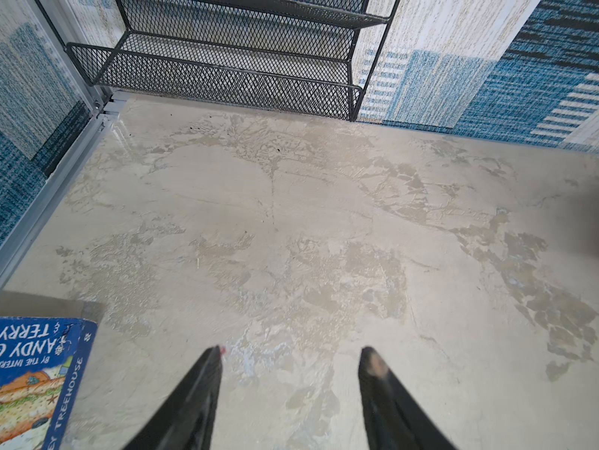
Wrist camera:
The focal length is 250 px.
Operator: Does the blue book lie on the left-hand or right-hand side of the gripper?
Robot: Left, I think.
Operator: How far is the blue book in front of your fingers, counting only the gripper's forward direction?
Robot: 74 mm in the pointing direction.
